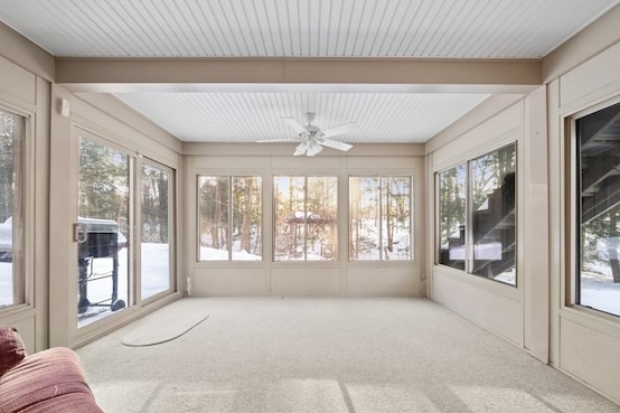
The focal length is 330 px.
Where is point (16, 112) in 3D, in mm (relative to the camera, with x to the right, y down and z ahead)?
(-2482, -789, 2828)

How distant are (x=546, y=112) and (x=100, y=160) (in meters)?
4.81

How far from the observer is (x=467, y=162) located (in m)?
4.69

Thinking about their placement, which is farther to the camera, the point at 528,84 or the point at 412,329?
the point at 412,329

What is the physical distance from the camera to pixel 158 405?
7.62ft

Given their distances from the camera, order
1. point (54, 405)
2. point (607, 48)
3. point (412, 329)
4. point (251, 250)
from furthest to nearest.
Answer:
point (251, 250) > point (412, 329) > point (607, 48) > point (54, 405)

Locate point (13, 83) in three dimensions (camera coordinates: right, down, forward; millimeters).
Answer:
(-2459, -1017, 2790)

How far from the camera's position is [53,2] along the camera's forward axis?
238cm

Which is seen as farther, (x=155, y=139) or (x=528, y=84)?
(x=155, y=139)

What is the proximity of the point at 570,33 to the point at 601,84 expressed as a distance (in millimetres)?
521

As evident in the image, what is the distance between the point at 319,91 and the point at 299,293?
3.82 meters

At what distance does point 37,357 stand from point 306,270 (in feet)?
14.4

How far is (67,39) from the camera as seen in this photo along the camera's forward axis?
113 inches

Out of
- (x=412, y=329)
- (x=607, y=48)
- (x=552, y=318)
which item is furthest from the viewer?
(x=412, y=329)

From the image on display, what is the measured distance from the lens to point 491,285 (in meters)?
3.95

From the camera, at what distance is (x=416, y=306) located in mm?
5195

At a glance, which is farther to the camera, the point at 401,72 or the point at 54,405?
the point at 401,72

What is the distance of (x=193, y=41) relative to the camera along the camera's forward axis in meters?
2.88

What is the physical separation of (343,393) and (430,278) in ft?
12.5

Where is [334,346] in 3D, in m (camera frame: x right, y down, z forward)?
(0.26, 1.50, 3.45)

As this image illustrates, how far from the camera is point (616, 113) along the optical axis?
2.54m

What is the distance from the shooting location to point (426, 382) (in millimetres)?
2645

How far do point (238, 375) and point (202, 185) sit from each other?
4065 mm
